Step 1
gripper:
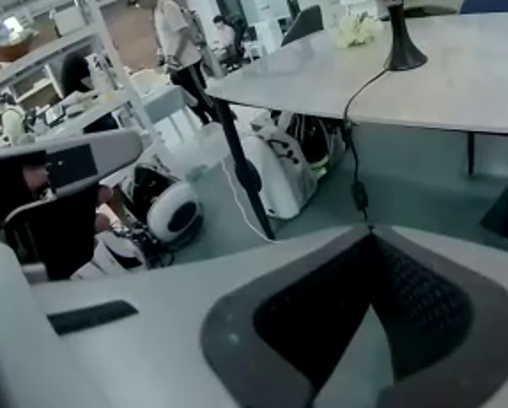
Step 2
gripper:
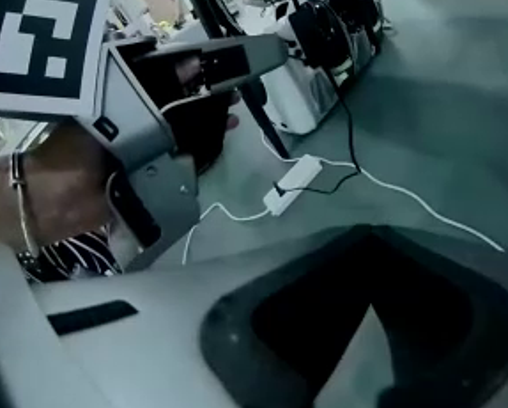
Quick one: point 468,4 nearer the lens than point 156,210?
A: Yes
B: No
B
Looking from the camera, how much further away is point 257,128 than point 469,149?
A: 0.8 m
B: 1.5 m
A
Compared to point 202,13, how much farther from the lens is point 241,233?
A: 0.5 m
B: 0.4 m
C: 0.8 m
B
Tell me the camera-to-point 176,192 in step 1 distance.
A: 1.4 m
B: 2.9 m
A
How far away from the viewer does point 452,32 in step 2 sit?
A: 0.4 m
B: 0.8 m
B
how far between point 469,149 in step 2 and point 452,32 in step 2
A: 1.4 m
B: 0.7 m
B
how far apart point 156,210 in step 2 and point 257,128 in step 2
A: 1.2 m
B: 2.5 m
A
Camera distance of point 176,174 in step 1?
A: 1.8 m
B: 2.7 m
A
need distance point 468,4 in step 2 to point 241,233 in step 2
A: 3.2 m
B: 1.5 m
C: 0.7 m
B
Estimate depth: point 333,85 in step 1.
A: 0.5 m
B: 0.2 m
A
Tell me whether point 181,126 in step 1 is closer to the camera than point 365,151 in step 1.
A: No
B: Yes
A
